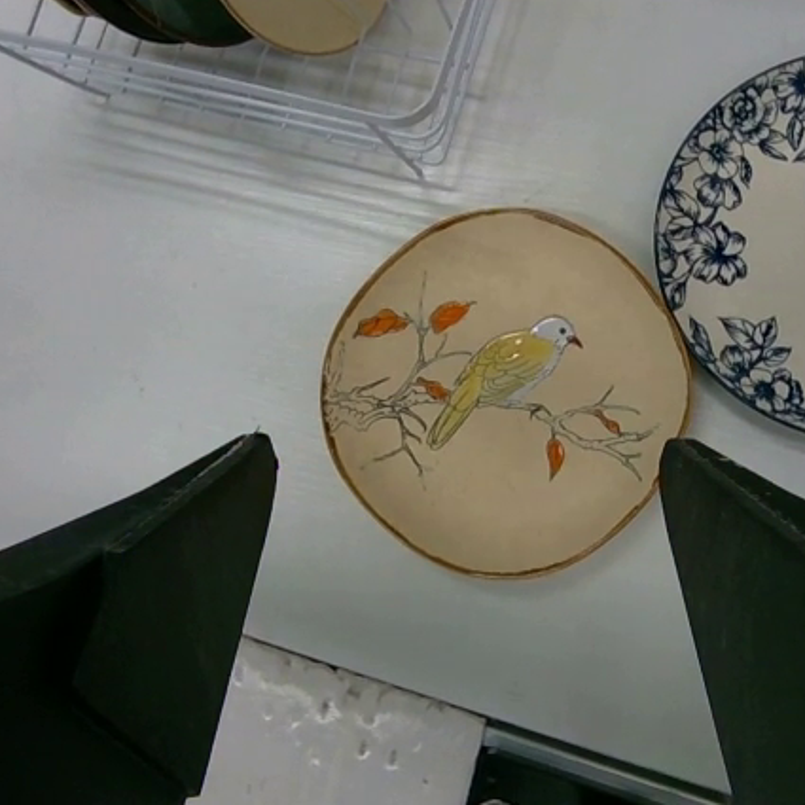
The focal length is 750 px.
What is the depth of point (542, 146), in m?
0.449
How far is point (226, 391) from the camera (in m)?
0.457
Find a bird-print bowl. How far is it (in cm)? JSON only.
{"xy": [504, 370], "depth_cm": 42.1}
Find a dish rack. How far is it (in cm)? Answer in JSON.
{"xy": [391, 93], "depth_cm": 46.8}
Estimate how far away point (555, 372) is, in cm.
41.6
